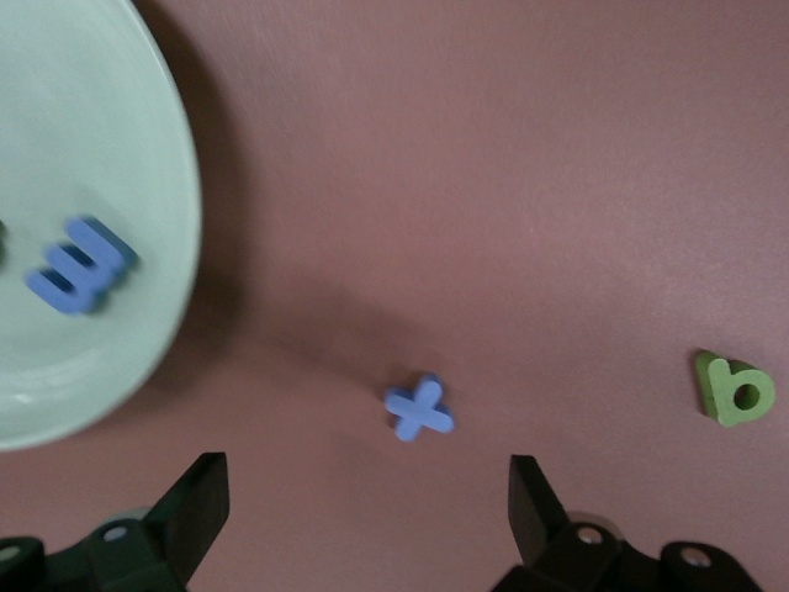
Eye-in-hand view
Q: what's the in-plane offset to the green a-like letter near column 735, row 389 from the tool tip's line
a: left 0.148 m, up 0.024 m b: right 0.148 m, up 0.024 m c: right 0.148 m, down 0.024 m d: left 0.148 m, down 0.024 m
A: b
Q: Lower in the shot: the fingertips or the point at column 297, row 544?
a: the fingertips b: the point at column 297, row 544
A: b
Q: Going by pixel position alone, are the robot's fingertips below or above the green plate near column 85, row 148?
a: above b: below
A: b
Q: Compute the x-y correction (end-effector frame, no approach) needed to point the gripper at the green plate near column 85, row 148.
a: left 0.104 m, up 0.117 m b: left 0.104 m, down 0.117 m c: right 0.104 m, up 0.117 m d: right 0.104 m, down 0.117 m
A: a
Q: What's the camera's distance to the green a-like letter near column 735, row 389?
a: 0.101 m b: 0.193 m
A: b
